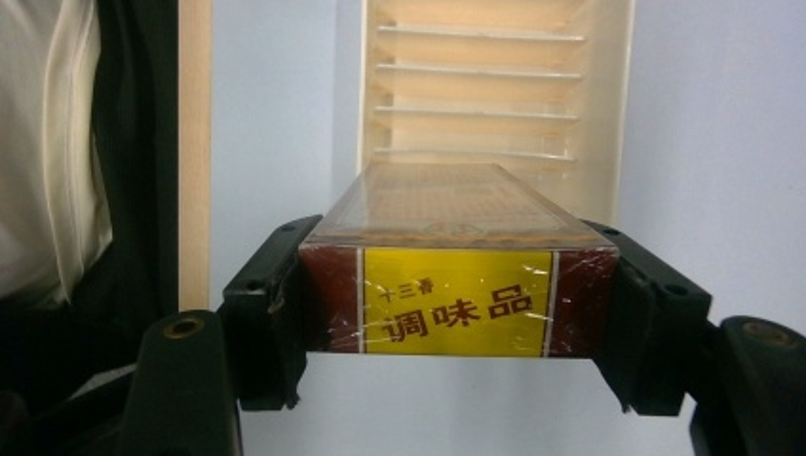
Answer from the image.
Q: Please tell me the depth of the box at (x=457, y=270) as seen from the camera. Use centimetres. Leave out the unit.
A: 6.5
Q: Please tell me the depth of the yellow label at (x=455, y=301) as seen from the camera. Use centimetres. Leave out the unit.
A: 6.7
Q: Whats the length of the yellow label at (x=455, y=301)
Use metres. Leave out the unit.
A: 0.030
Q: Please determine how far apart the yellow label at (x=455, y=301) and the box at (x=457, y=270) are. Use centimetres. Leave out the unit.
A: 0.5
